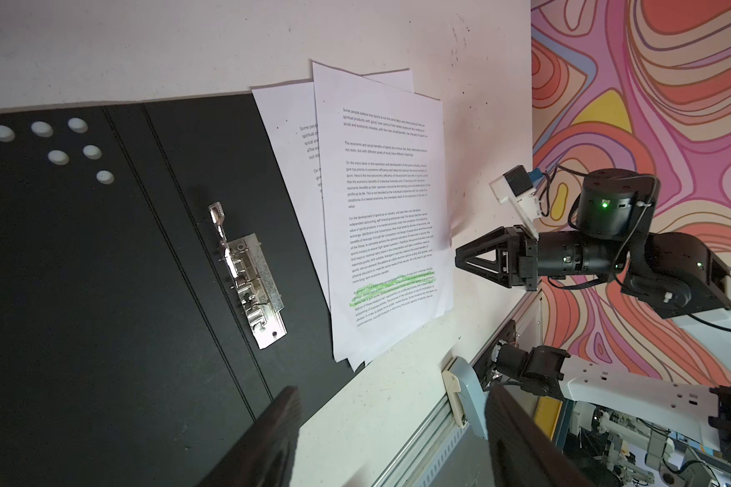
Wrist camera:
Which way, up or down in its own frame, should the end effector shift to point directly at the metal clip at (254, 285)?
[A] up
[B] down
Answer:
B
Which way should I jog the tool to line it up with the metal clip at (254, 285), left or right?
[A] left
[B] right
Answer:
A
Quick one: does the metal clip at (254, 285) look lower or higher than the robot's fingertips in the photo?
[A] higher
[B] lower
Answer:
A
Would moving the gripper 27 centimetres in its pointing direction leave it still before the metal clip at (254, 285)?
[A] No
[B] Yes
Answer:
A
